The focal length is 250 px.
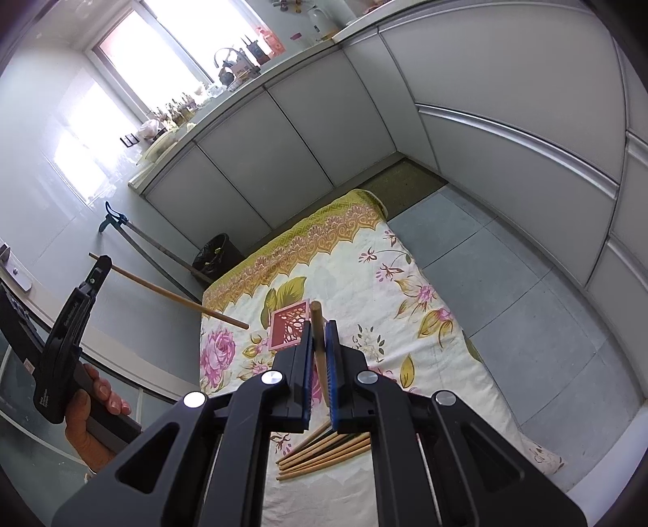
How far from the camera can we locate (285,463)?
0.322 meters

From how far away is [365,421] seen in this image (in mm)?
67

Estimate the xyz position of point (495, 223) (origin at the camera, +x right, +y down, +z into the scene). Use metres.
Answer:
(0.630, -0.157, 0.722)

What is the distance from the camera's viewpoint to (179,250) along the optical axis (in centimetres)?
112.3

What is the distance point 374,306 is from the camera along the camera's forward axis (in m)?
0.445

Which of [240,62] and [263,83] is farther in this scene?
[240,62]

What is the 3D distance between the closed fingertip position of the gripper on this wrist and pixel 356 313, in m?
0.339

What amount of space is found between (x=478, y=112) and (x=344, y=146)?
2.530ft

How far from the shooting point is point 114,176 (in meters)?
0.855

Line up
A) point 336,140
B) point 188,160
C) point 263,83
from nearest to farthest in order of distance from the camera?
point 263,83 < point 188,160 < point 336,140

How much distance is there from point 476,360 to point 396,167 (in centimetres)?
120.4

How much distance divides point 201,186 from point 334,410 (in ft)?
4.101

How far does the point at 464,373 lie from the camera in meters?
0.283

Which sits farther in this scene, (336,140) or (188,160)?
(336,140)

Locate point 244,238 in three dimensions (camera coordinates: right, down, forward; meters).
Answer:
(-0.414, -0.164, 1.323)

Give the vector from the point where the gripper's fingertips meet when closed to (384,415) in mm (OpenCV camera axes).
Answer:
(18, 6, -68)

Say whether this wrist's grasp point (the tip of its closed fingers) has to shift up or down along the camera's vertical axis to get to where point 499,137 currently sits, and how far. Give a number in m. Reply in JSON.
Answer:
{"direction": "up", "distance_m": 0.361}

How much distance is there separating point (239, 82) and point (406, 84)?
3.371 feet

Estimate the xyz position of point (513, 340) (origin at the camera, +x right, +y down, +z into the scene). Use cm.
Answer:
(51.4, 19.2, 49.3)

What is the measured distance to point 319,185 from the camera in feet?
4.076

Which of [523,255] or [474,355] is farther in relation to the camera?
[523,255]

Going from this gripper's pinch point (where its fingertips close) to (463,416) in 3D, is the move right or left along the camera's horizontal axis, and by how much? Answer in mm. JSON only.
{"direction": "right", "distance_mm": 42}

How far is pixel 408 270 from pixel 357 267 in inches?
4.55

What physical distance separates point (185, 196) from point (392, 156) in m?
1.107

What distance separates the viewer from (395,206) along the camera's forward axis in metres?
1.066

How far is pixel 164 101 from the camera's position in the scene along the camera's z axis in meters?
1.218

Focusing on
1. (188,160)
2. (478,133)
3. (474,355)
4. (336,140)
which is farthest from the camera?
(336,140)
